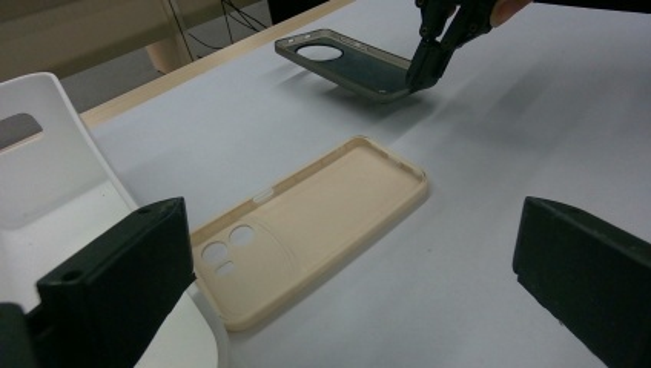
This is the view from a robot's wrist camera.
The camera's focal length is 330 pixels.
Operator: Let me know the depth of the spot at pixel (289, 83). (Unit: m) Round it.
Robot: Approximately 0.39 metres
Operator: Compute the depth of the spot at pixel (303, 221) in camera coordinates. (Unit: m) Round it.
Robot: Approximately 0.24 metres
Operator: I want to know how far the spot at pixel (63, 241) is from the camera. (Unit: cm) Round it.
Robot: Approximately 25 centimetres
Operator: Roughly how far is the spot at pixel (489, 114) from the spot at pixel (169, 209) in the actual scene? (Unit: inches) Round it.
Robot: Approximately 12 inches
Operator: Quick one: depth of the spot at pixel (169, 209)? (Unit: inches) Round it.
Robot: Approximately 3 inches
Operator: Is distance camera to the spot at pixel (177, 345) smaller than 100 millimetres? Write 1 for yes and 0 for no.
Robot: 0
